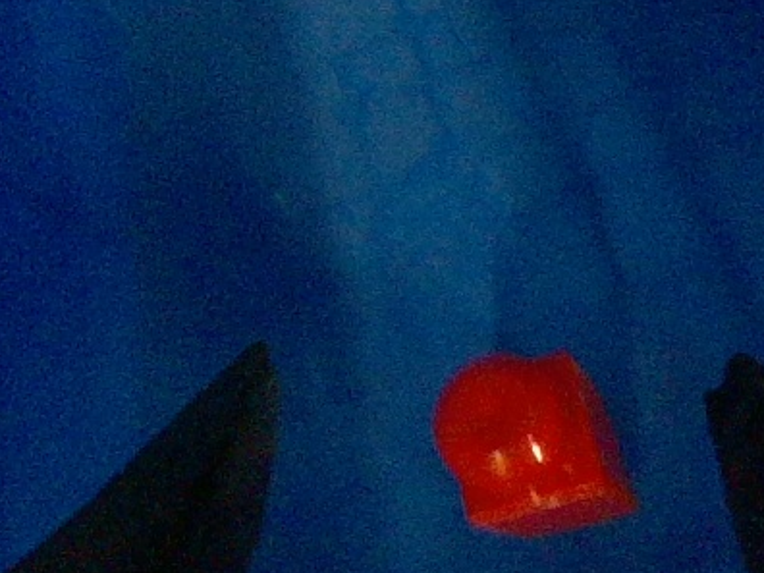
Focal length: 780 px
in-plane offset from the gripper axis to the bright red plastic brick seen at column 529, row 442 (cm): 1.2 to the right and 5.1 down
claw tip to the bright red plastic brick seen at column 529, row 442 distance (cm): 6.2
